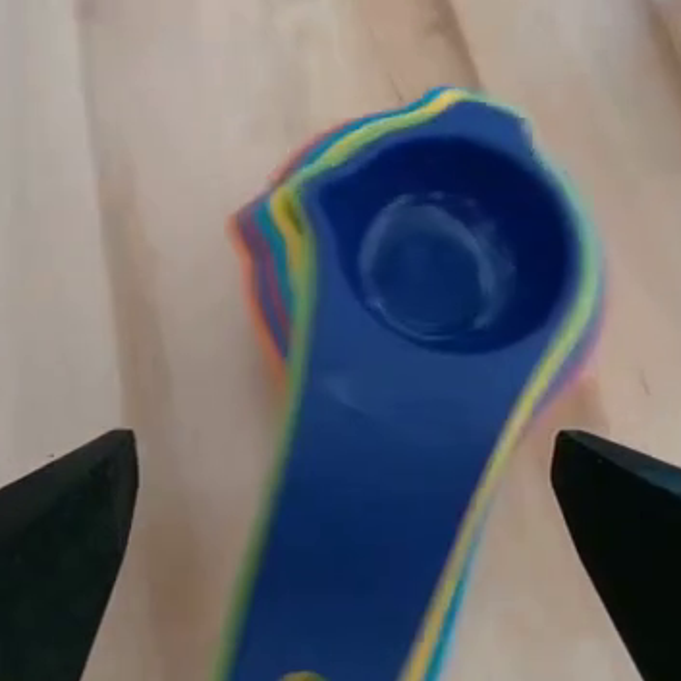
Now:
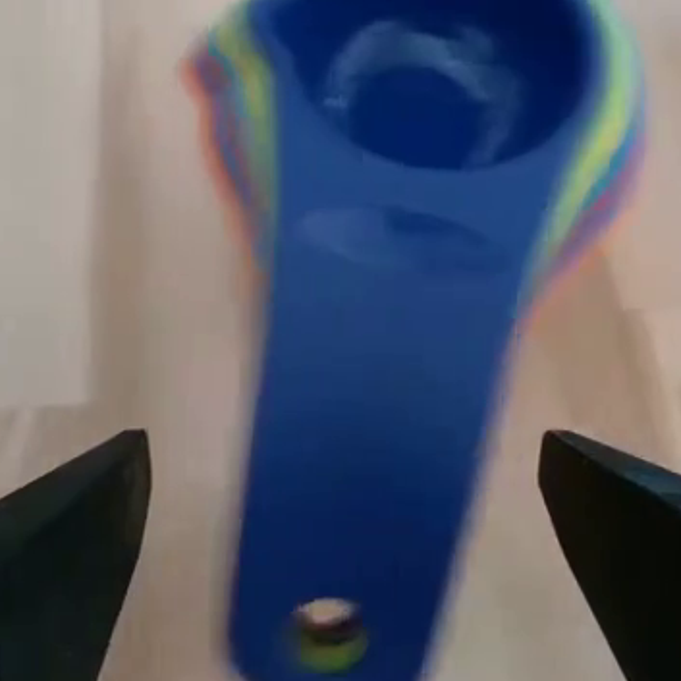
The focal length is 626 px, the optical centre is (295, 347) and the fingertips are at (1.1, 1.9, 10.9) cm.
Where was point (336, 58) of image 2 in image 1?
[370, 229]
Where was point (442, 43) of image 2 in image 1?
[455, 216]
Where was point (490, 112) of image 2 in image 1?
[491, 277]
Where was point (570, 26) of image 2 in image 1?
[558, 225]
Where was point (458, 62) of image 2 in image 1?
[467, 233]
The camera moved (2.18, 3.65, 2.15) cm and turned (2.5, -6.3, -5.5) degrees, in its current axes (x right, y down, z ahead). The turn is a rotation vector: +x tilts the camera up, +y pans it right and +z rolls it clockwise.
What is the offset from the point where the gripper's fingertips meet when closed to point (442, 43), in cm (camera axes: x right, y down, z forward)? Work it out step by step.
In image 1: (455, 216)
Lens distortion: small
With the camera's turn undone = (455, 216) rotated by (-2.5, 6.3, 5.5) degrees = (540, 260)
Parallax in y = 260 − 43 = 217 px
Pixels from centre = 260 − 347 = -87 px
Depth = (focal length × move down − pixels from centre × move ahead) / parallax = (626 × 3.65 − (-87) × 2.15) / 217 = (2284.9 − (-187.05)) / 217 = 2471.95 / 217 = 11.4 cm
Right of the camera = (x − centre x) × depth / focal length = (442 − 295) × 11.4 / 626 = 2.7 cm
Down from the camera = (y − centre y) × depth / focal length = (43 − 347) × 11.4 / 626 = -5.5 cm
From the fingertips = (right, down, depth) − fingertips = (2.7, -5.5, 11.4) − (1.1, 1.9, 10.9) = (1.6, -7.4, 0.5) cm
Between the fingers? no
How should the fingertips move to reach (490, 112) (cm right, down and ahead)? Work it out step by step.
In image 1: (491, 277)
Lens distortion: small
With the camera's turn undone = (491, 277) rotated by (-2.5, 6.3, 5.5) degrees = (574, 325)
Parallax in y = 325 − 112 = 213 px
Pixels from centre = 325 − 347 = -22 px
Depth = (focal length × move down − pixels from centre × move ahead) / parallax = (626 × 3.65 − (-22) × 2.15) / 213 = (2284.9 − (-47.3)) / 213 = 2332.2 / 213 = 10.9 cm
Right of the camera = (x − centre x) × depth / focal length = (490 − 295) × 10.9 / 626 = 3.4 cm
Down from the camera = (y − centre y) × depth / focal length = (112 − 347) × 10.9 / 626 = -4.1 cm
From the fingertips = (right, down, depth) − fingertips = (3.4, -4.1, 10.9) − (1.1, 1.9, 10.9) = (2.3, -6.0, 0.0) cm
Between the fingers? no
